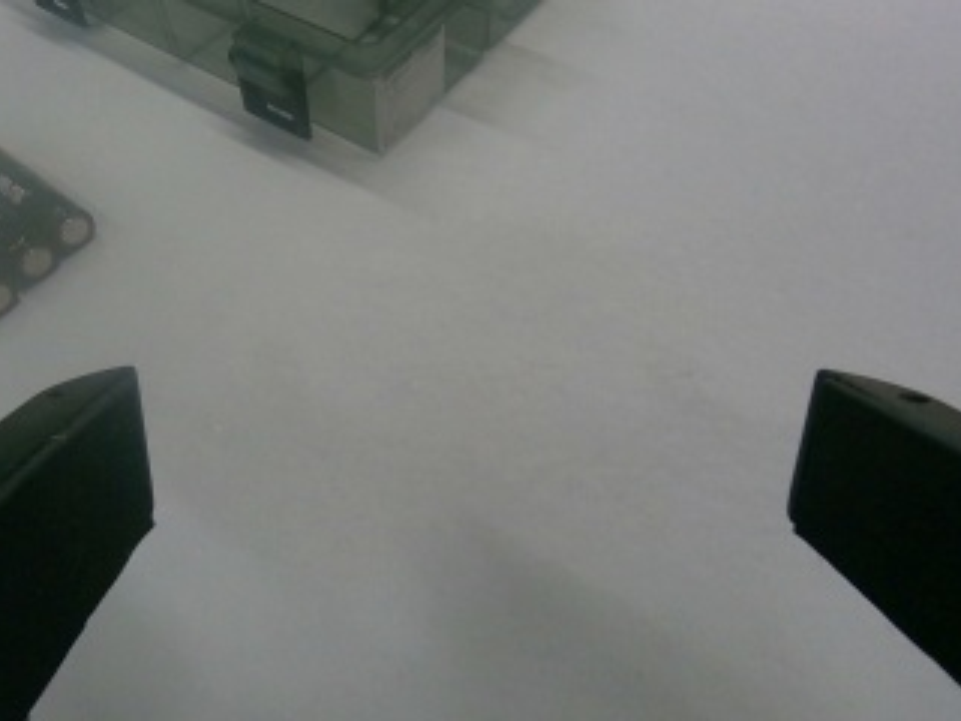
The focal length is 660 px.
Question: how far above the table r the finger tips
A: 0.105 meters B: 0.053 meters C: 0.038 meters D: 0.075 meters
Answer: B

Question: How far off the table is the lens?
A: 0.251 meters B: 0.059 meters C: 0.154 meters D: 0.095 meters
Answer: C

